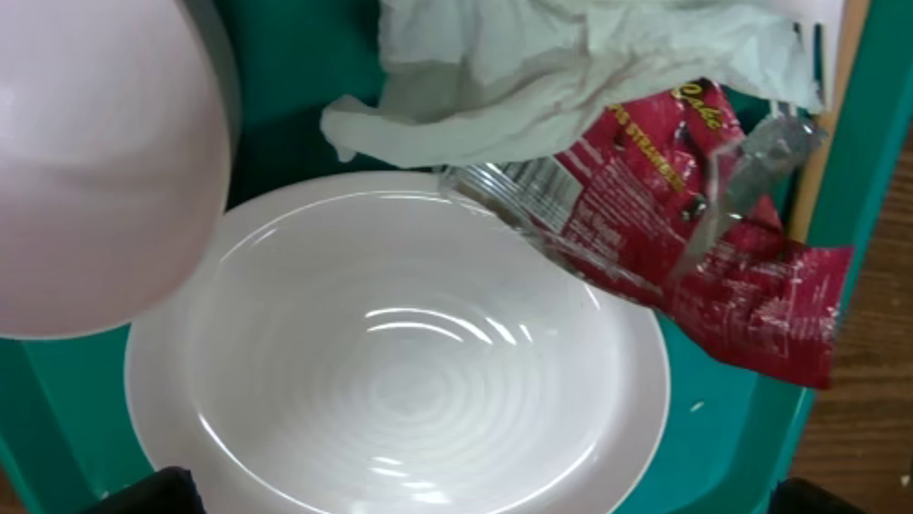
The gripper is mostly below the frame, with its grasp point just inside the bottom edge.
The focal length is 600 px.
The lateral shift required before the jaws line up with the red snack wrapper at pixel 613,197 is 0.04 m to the right.
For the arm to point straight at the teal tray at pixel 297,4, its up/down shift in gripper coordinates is 0.07 m up.
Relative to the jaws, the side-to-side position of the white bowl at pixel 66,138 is 0.12 m to the left.
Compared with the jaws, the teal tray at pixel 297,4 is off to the left.
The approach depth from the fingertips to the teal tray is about 0.11 m.
